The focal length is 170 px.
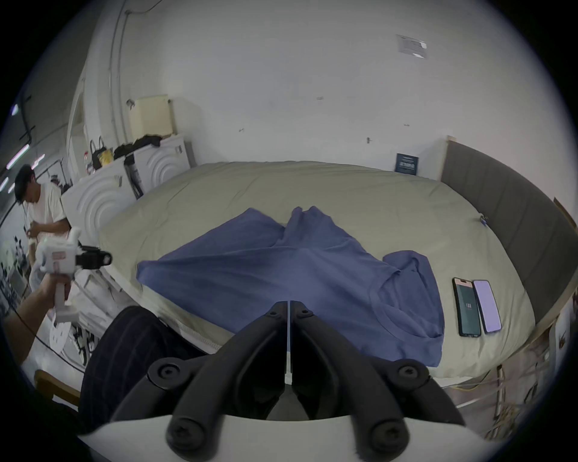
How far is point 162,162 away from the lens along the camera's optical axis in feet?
3.589

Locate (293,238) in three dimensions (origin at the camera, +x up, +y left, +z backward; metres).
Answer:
(-0.021, -0.012, -0.461)

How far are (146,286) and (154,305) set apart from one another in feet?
0.205

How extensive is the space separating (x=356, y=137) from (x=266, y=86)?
2.462 ft

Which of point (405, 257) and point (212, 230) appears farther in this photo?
point (212, 230)

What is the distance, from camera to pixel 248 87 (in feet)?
3.203

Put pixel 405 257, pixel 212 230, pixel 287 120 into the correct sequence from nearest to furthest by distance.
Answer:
1. pixel 405 257
2. pixel 212 230
3. pixel 287 120

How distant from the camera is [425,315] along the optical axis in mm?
249

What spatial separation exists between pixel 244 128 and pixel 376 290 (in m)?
1.407

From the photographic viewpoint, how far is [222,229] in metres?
0.513

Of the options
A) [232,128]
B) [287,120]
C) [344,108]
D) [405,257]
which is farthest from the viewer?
[232,128]

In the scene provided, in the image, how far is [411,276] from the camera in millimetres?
329

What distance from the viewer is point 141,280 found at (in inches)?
13.89

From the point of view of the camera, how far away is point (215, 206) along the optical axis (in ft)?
2.125

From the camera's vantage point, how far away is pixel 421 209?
21.33 inches

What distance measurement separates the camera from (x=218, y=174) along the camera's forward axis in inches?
40.34

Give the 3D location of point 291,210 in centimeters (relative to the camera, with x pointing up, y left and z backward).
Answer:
(7.2, -0.7, -58.1)

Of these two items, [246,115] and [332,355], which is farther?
[246,115]

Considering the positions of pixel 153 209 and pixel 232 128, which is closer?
pixel 153 209

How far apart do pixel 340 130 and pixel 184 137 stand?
59.31 inches

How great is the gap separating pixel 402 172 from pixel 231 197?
3.818ft

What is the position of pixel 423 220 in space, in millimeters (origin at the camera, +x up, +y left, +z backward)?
(38, -480, -486)

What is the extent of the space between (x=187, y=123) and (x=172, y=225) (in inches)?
54.70
